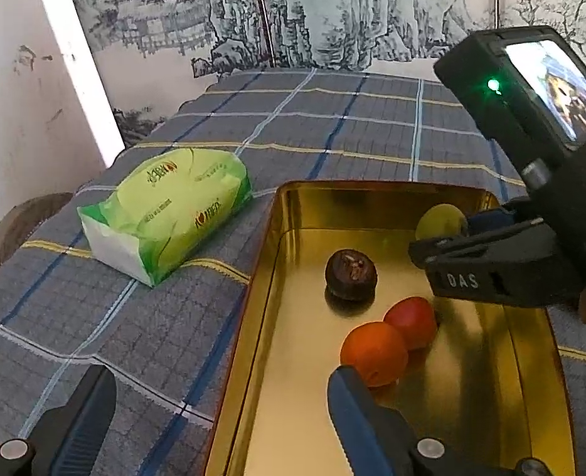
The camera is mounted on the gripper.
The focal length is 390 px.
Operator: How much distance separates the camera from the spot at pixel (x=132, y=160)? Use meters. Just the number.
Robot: 0.475
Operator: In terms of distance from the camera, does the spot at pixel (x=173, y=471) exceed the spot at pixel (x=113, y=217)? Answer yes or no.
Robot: no
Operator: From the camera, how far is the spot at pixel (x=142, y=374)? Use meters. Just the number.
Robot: 0.216
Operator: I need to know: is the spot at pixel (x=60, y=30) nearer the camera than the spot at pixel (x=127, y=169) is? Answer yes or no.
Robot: no
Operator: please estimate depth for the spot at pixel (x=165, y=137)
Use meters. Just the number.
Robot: 0.522
